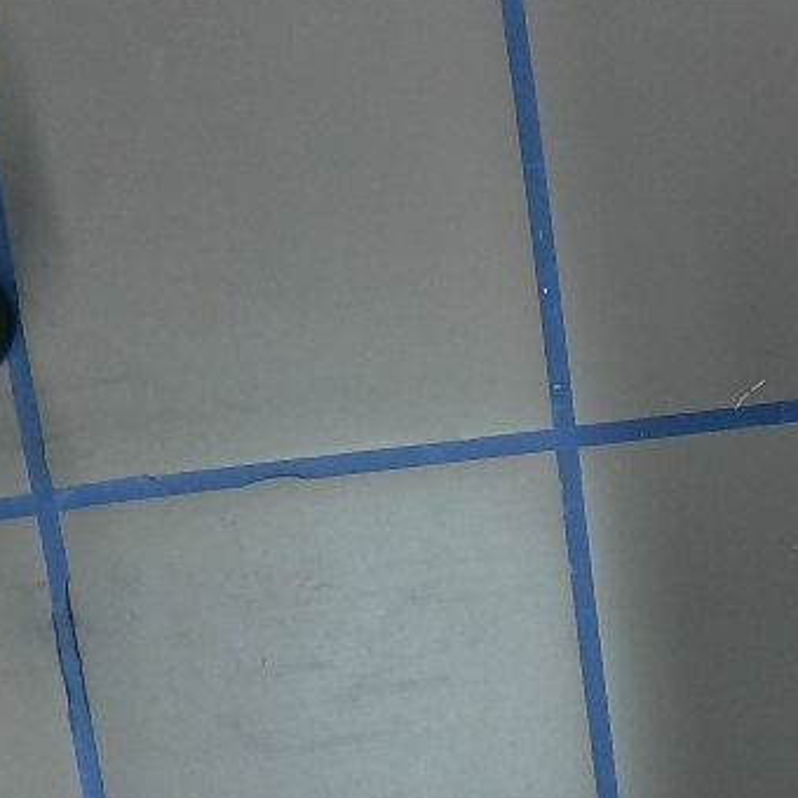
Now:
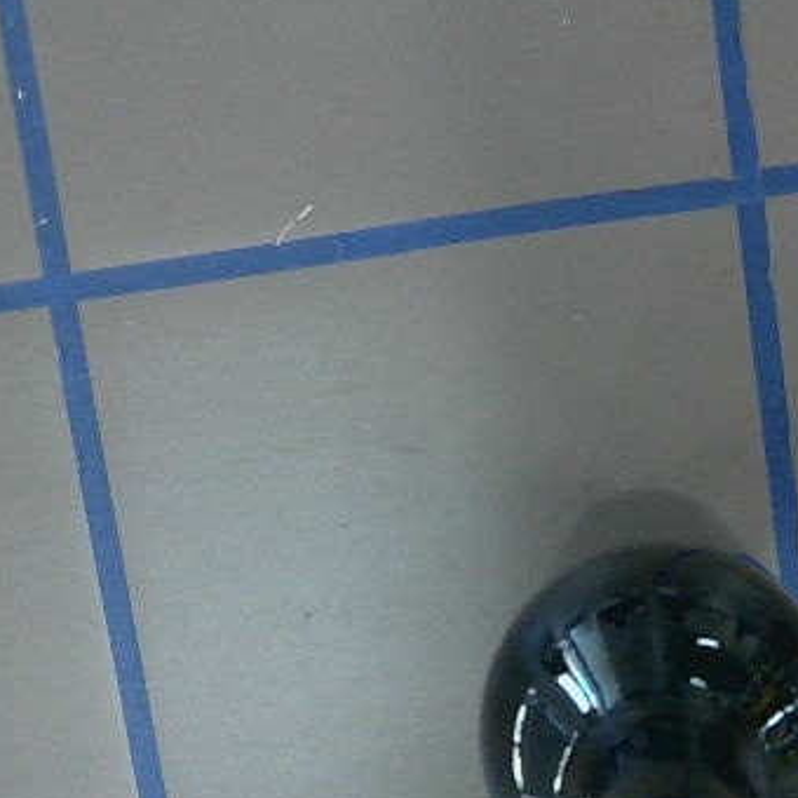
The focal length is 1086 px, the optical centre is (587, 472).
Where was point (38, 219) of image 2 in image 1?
[552, 384]
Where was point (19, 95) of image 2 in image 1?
[544, 290]
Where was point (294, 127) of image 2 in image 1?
[754, 321]
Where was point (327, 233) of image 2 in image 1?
[774, 401]
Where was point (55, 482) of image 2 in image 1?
[552, 584]
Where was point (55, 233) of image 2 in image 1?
[564, 395]
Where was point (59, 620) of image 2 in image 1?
[548, 689]
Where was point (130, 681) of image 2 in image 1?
[599, 737]
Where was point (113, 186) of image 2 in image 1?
[612, 362]
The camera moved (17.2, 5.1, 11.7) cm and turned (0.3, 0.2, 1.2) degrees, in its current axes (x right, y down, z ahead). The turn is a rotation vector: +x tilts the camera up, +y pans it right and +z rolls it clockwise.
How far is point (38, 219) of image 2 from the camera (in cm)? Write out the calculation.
Same point in image 1: (552, 384)
Lens distortion: small
Corrected for the turn = (552, 384) rotated by (-0.3, -0.2, -1.2) degrees = (546, 391)
Parallax in x = 546 - 38 = 508 px
Pixels from centre = 546 - 587 = -41 px
Depth = (focal length × move right - pixels from centre × move ahead) / parallax = (1086 × 17.2 - (-41) × 11.7) / 508 = (18679.2 - (-479.7)) / 508 = 19158.9 / 508 = 37.7 cm
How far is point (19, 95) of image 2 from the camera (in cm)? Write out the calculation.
Same point in image 1: (544, 290)
Lens distortion: small
Corrected for the turn = (544, 290) rotated by (-0.3, -0.2, -1.2) degrees = (537, 297)
Parallax in x = 537 - 19 = 518 px
Pixels from centre = 537 - 587 = -50 px
Depth = (focal length × move right - pixels from centre × move ahead) / parallax = (1086 × 17.2 - (-50) × 11.7) / 518 = (18679.2 - (-585)) / 518 = 19264.2 / 518 = 37.2 cm
